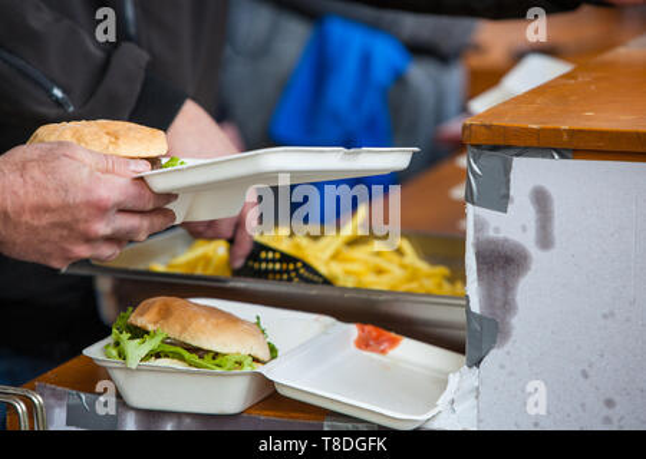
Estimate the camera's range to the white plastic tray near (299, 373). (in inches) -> around 39in
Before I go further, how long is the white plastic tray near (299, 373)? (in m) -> around 0.30m
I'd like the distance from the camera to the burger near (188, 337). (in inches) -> around 38in
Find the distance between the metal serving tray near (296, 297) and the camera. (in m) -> around 1.12m
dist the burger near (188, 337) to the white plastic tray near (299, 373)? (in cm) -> around 9cm
